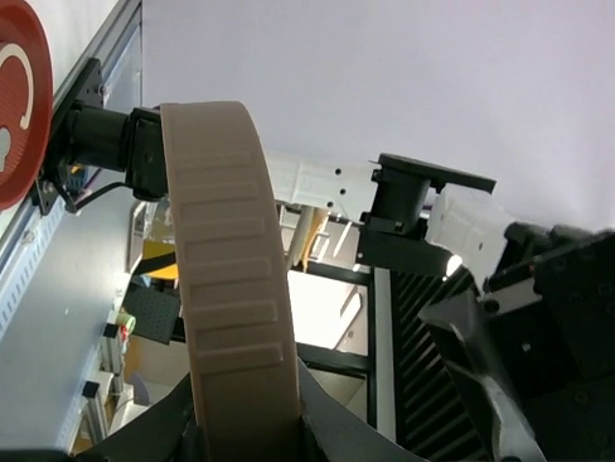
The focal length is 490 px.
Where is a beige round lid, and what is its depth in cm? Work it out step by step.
Location: (227, 288)
Opposite edges: (184, 315), (290, 303)
Size in the image = sqrt((290 - 184)^2 + (315 - 303)^2) = 107 px
Actual size ≈ 2.0 cm
Depth = focal length * actual size / size in the image = 490 * 2.0 / 107 = 9.2 cm
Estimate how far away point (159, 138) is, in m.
0.490
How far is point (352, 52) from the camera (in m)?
0.738
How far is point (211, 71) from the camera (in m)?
0.793
